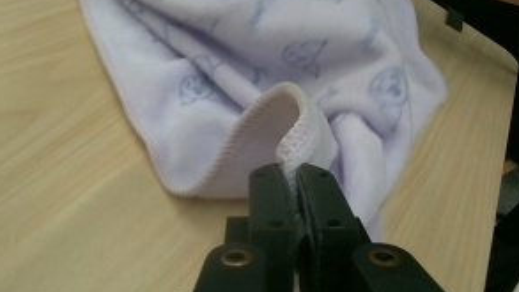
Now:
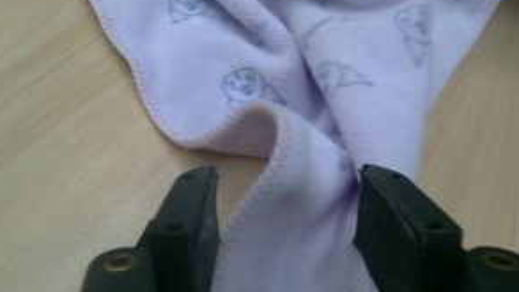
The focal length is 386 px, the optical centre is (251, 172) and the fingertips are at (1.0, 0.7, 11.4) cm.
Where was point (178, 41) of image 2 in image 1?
[186, 121]
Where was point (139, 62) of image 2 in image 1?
[153, 141]
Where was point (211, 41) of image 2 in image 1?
[213, 120]
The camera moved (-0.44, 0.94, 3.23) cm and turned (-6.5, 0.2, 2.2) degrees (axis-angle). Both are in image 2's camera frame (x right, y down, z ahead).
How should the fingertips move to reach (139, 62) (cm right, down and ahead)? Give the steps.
Same point in image 1: (153, 141)
Lens distortion: small
With the camera's turn undone = (153, 141) rotated by (6.5, -0.2, -2.2) degrees = (148, 100)
Shift in y = 100 - 62 = 38 px
Pixels from centre = 100 - 172 = -72 px
Depth = (focal length · move down - pixels from centre · move ahead) / shift = (386 · 0.94 - (-72) · 3.23) / 38 = (362.84 - (-232.56)) / 38 = 595.4 / 38 = 15.7 cm
Right of the camera = (x - centre x) · depth / focal length = (139 - 251) · 15.7 / 386 = -4.6 cm
Down from the camera = (y - centre y) · depth / focal length = (62 - 172) · 15.7 / 386 = -4.5 cm
Offset = (right, down, depth) - fingertips = (-4.6, -4.5, 15.7) - (1.0, 0.7, 11.4) = (-5.6, -5.2, 4.3) cm
Between the fingers? no
